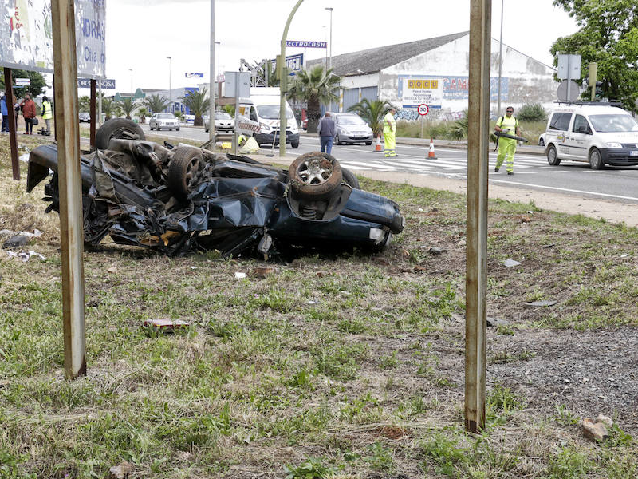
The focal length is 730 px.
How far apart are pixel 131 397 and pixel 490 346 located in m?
2.54

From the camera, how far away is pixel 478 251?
124 inches

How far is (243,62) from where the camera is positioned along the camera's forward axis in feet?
226

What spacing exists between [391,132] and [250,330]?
21928mm

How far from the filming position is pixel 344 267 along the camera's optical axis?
26.2ft

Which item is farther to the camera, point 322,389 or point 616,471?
point 322,389

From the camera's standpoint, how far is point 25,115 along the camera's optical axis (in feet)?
101

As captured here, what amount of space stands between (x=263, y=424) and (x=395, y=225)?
5.14 m

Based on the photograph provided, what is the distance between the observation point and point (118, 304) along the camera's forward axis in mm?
6017

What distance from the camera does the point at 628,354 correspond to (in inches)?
177

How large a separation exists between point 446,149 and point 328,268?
89.7 feet

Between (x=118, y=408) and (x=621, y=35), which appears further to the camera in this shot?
(x=621, y=35)

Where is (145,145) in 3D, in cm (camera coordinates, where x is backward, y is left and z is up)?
(-855, 204, 110)

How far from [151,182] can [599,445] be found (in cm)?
641

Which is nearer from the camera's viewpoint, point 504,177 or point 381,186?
point 381,186

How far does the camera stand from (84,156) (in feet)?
27.8

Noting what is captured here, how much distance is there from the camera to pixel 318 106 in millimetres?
54595

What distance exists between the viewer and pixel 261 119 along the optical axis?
32.1 meters

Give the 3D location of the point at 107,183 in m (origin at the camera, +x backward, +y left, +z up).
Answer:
(-8.07, 2.34, 0.62)

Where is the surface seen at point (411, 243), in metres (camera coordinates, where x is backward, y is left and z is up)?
(-9.36, -1.20, -0.06)

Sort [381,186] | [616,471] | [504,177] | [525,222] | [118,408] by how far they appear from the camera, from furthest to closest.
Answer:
[504,177] → [381,186] → [525,222] → [118,408] → [616,471]

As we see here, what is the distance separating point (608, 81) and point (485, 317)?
45.2 meters

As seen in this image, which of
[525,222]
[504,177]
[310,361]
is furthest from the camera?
[504,177]
